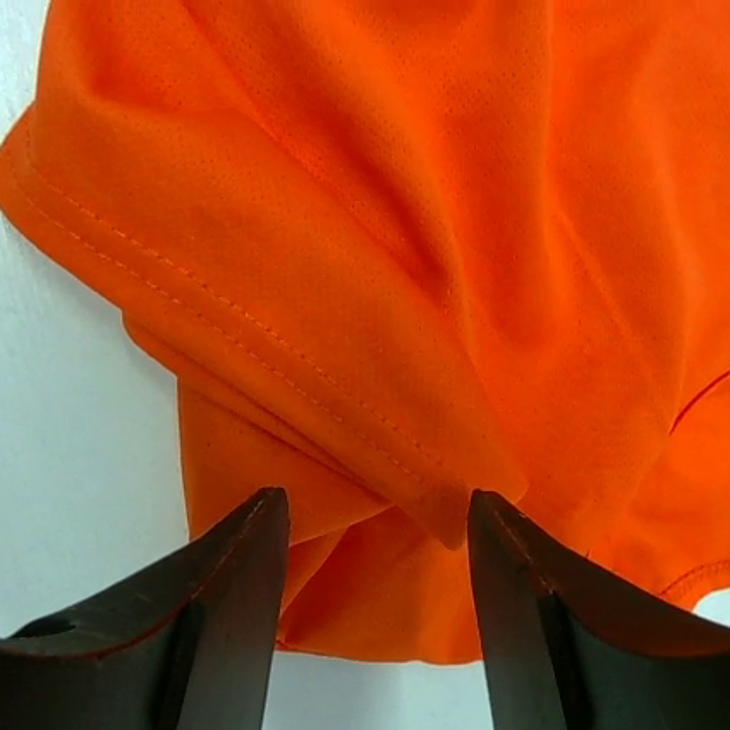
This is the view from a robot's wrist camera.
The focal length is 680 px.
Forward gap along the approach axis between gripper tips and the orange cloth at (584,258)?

About 7.8 centimeters, forward only.

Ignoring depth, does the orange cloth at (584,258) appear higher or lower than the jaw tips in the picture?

The orange cloth at (584,258) is higher in the picture.

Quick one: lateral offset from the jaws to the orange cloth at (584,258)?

5.9 centimeters right, approximately.

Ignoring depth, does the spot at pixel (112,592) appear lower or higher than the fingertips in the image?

The spot at pixel (112,592) is lower in the image.

